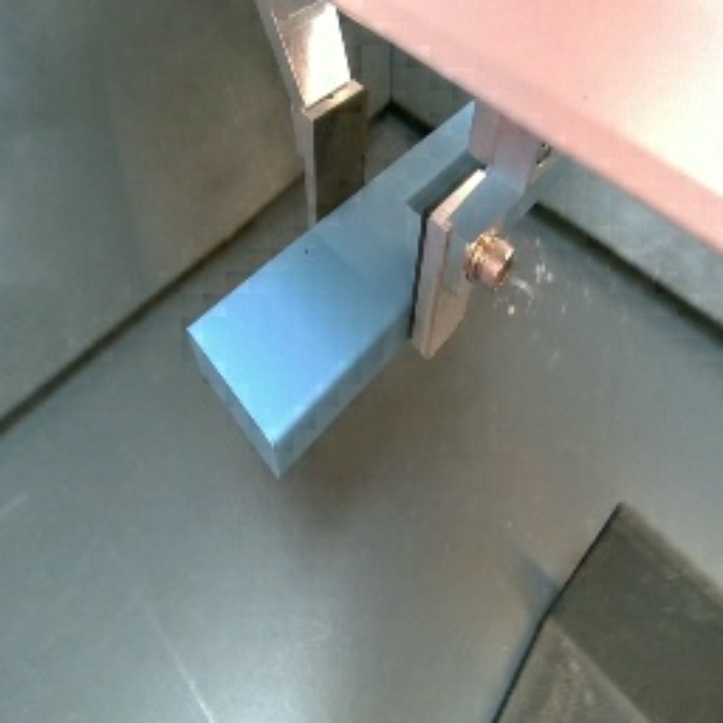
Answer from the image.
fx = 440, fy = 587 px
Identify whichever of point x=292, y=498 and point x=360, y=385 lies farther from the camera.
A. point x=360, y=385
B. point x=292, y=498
B.
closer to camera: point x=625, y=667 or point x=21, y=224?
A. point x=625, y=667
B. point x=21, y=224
A.
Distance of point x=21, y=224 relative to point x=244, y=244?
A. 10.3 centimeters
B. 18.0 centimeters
A.
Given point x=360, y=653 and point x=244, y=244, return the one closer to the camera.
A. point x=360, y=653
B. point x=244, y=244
A.
